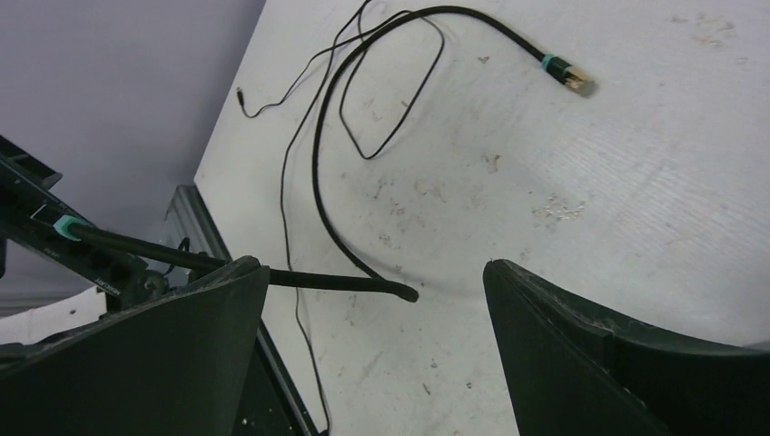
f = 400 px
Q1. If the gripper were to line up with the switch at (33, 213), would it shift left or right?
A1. left

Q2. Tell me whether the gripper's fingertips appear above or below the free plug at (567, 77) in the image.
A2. below

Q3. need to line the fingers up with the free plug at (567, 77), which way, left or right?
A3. right

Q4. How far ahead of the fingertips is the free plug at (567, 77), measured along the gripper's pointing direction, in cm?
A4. 18.8 centimetres

